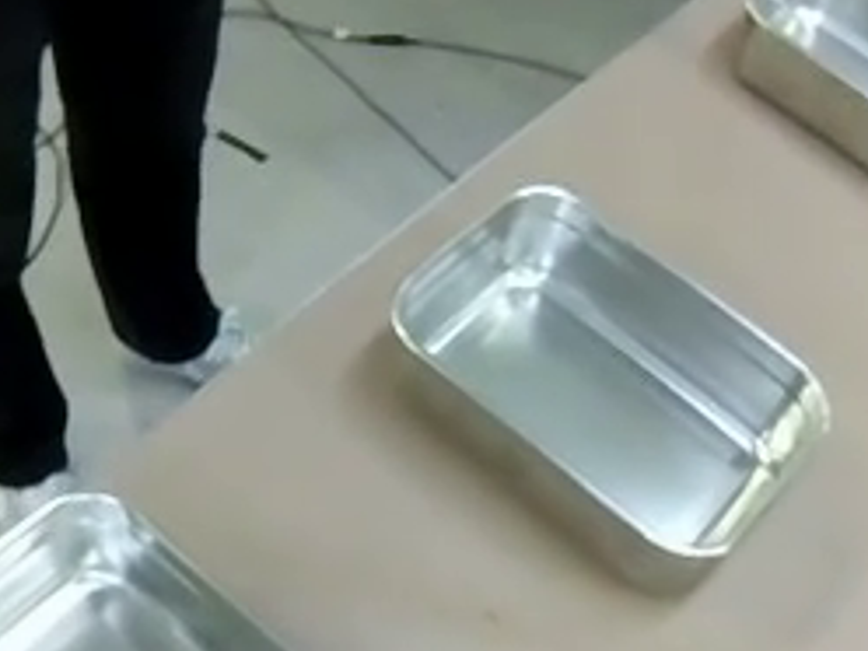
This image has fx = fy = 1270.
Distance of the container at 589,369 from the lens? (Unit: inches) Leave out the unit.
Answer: 23.7
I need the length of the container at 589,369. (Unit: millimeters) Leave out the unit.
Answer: 189
